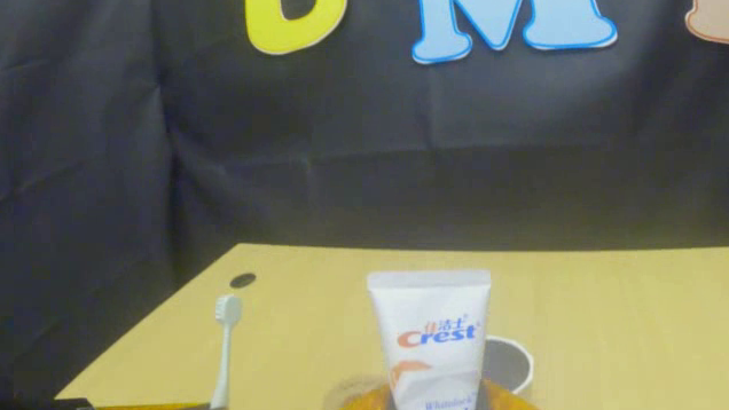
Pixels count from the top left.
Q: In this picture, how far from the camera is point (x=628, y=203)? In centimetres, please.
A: ~47.8 cm
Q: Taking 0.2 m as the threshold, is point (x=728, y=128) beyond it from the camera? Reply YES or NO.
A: YES
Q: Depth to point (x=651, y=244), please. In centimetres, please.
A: ~47.3 cm
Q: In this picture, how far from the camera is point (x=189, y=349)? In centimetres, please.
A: ~44.1 cm
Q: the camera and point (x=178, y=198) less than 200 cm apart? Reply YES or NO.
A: YES
